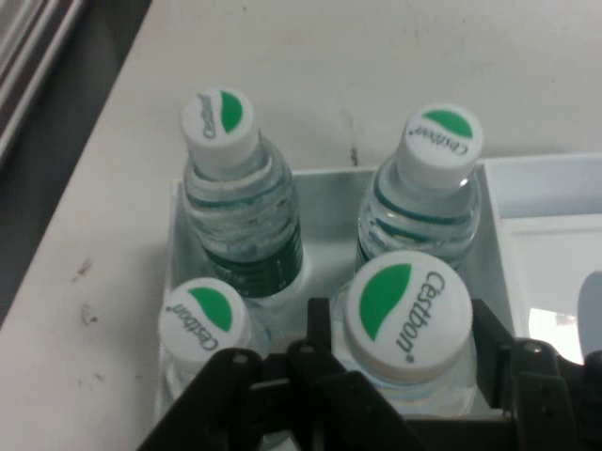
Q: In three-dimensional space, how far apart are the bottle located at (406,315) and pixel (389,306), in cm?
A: My estimate is 0.5 centimetres.
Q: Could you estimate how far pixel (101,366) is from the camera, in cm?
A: 38.7 centimetres.
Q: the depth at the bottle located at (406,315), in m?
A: Roughly 0.156 metres from the viewpoint.
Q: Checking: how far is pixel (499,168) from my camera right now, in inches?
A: Close to 13.6 inches.
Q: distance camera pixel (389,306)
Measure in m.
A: It's 0.158 metres away.
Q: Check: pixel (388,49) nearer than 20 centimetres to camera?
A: no
